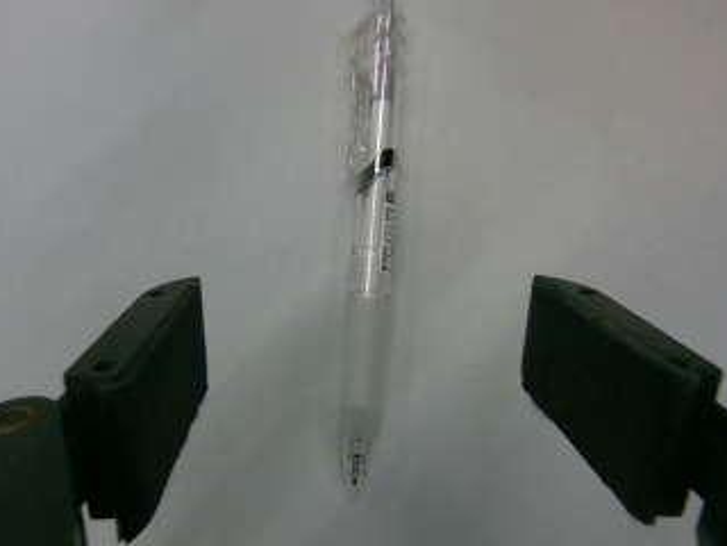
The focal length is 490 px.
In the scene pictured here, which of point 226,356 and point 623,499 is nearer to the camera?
point 623,499

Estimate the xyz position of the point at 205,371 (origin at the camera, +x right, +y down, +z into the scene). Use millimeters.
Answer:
(-32, 20, 97)

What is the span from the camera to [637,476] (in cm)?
7.7

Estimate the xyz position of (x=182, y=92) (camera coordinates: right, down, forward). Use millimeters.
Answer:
(-57, -57, 151)

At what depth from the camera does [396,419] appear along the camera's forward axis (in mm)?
143

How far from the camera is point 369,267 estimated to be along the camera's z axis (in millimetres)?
140

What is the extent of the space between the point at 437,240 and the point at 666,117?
3.21 inches

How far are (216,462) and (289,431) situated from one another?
23 mm

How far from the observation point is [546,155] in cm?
15.5

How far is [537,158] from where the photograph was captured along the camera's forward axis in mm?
155

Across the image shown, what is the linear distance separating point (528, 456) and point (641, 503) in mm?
70

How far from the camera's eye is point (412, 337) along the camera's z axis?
146mm

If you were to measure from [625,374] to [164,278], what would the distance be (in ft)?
0.395

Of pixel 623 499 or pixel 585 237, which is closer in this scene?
pixel 623 499

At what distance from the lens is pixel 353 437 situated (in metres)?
0.135

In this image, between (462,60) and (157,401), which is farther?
(462,60)

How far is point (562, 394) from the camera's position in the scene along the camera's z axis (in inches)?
3.64

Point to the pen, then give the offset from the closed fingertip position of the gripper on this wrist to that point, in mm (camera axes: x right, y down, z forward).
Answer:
(373, 244), offset (2, -16, 27)
